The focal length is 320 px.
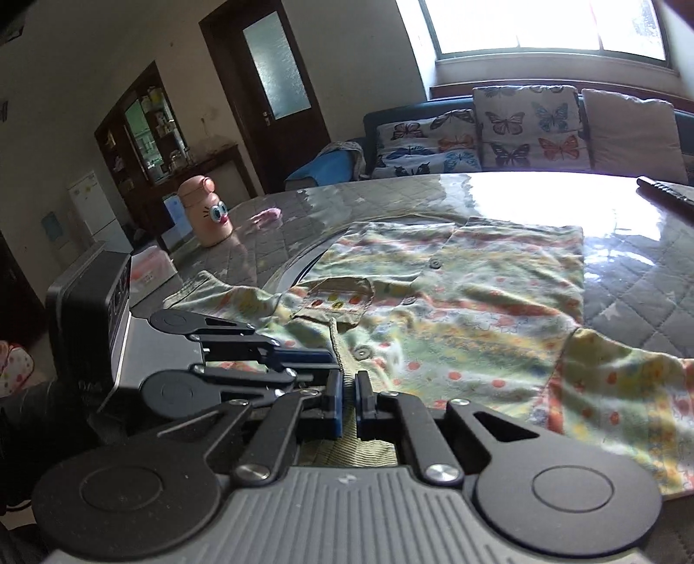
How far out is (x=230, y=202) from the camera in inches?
119.77

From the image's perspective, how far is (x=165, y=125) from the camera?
2.934 metres

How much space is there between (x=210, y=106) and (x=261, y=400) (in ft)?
10.299

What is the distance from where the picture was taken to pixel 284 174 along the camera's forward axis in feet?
9.151

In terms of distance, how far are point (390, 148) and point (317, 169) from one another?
1.639 feet

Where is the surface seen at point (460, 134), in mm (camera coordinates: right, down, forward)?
(630, -918, 1538)

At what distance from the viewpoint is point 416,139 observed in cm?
166.5

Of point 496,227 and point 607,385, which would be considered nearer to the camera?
point 607,385

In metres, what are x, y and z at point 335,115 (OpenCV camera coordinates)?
(-0.079, -1.321, 2.036)

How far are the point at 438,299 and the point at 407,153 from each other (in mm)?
1598

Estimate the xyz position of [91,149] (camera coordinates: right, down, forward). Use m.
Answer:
(-4.017, -2.384, 3.461)

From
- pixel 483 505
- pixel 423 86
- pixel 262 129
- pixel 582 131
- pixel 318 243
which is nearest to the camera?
pixel 483 505

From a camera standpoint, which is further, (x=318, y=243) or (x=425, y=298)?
(x=318, y=243)

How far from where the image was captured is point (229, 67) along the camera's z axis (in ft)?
7.149

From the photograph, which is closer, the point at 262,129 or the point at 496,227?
the point at 496,227

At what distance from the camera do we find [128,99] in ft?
9.221

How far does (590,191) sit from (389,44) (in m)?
1.852

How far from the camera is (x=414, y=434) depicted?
71 mm

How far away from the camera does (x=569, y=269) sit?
0.883 ft

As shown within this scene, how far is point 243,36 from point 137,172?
2.832m

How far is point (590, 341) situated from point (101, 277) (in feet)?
1.062

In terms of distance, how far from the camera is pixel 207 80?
2220mm

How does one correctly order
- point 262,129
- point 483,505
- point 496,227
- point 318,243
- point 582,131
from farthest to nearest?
point 262,129 > point 582,131 > point 318,243 > point 496,227 > point 483,505
